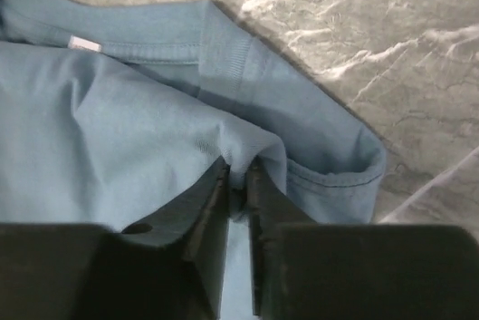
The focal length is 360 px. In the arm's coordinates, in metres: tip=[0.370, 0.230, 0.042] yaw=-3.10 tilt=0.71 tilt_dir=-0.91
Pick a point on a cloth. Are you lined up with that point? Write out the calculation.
Cloth: pixel (72, 134)
Where the gripper would land, going straight down: (265, 142)
Gap right in the picture ≈ -0.098 m
Gap up in the picture ≈ -0.002 m
Picture right, in the arm's axes = (cos(yaw), sin(yaw)) = (cos(-3.10), sin(-3.10)) = (-0.999, -0.042)
Picture up, in the arm's axes = (-sin(yaw), cos(yaw)) = (0.042, -0.999)
Move = gap right × picture right + gap up × picture up = -0.098 × (-0.999, -0.042) + (-0.002) × (0.042, -0.999) = (0.098, 0.006) m
Goal = tip + move = (0.370, 0.230) + (0.098, 0.006) = (0.468, 0.236) m
Distance to move = √(0.098² + 0.006²) = 0.098 m
Lined up (within 0.02 m)? 0.098 ≥ 0.02, so no
